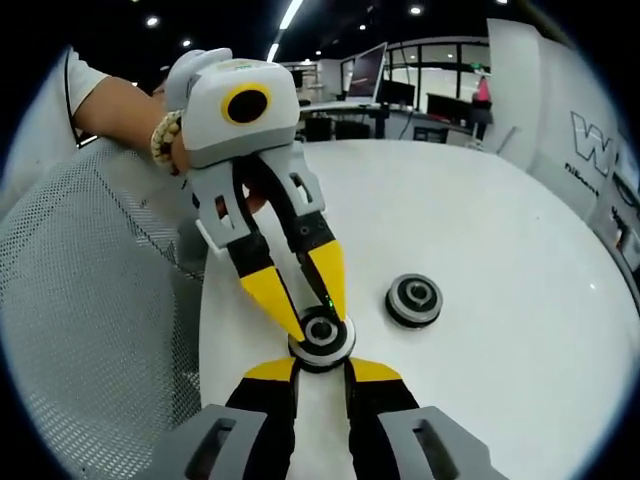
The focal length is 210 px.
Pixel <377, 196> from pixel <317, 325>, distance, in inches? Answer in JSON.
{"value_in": 8.6}
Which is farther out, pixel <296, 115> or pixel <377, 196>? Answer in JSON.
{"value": "pixel <377, 196>"}
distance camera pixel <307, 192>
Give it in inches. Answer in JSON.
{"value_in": 5.3}
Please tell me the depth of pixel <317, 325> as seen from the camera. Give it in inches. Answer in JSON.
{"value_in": 4.9}
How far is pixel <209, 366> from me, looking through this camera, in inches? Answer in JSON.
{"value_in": 4.7}
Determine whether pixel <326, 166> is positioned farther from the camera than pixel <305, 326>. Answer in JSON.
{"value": true}
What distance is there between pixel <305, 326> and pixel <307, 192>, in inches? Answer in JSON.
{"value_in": 3.3}
